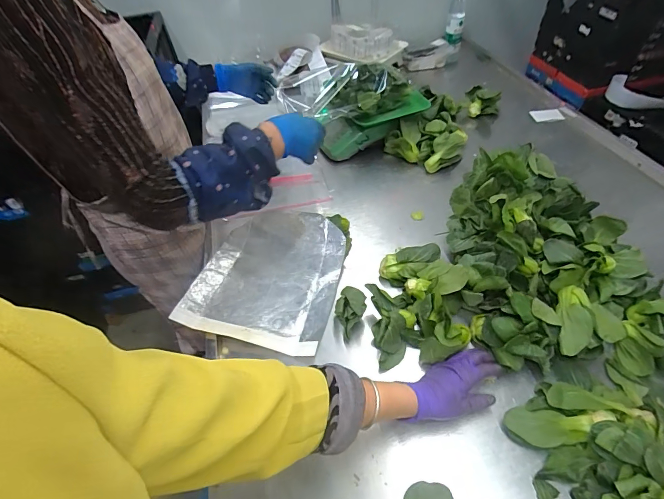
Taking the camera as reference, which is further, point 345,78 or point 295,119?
point 345,78

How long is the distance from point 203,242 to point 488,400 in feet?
2.02

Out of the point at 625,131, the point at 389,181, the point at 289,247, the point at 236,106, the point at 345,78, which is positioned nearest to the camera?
the point at 289,247

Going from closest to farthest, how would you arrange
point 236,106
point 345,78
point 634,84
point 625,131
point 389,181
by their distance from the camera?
point 345,78, point 389,181, point 236,106, point 625,131, point 634,84

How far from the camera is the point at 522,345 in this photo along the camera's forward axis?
0.57 metres

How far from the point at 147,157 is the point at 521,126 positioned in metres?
1.26

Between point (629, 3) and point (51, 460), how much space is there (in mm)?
1899

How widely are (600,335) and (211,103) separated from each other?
1.17 metres

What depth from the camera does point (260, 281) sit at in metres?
0.73

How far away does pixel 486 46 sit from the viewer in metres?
1.50

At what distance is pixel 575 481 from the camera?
1.573 ft

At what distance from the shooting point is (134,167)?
0.49 m

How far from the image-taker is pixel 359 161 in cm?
99.6

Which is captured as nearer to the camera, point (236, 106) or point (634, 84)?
point (236, 106)

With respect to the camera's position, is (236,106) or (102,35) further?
(236,106)

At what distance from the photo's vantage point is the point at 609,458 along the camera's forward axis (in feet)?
1.52

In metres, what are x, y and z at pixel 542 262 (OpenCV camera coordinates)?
(0.371, 0.024, 0.642)

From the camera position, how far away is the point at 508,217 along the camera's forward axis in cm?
67.5

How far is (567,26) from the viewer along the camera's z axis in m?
1.50

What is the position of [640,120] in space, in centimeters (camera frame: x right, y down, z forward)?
(111.9, -46.9, 132.0)

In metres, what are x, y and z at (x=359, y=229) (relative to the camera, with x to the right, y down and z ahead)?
(0.061, -0.045, 0.824)

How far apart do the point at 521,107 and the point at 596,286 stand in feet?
2.89

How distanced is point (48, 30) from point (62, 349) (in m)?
0.42
